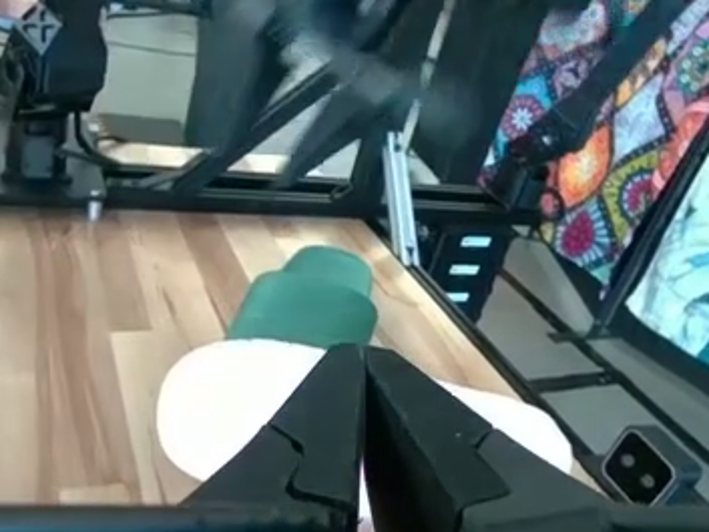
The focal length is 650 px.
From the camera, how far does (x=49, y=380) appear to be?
16.43 inches

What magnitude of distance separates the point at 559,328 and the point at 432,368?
2.179 m

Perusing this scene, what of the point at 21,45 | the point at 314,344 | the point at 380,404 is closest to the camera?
the point at 380,404

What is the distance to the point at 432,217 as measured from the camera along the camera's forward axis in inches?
32.38

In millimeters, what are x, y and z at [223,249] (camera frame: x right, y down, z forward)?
(-129, -16, 631)

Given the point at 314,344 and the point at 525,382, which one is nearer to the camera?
the point at 314,344

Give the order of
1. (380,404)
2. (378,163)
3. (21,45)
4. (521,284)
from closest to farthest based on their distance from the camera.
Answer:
(380,404) → (21,45) → (378,163) → (521,284)

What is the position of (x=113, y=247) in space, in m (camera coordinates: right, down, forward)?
(-0.221, -0.017, 0.581)

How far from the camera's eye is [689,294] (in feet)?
7.533

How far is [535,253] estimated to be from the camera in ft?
9.769

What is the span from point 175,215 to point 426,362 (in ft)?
0.981

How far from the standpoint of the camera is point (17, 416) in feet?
1.257

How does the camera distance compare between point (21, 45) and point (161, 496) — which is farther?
point (21, 45)

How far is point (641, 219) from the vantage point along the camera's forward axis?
7.996 feet

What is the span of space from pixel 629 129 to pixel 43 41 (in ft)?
7.714

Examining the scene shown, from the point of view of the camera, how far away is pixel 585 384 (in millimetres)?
2287

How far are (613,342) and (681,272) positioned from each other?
418mm

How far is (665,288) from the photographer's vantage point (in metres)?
2.367

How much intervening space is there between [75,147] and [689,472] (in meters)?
0.593

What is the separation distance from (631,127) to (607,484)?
2284mm

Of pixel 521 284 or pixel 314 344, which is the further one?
pixel 521 284

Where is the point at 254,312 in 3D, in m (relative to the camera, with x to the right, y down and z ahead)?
(-0.072, 0.032, 0.456)

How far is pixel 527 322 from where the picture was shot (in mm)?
2578
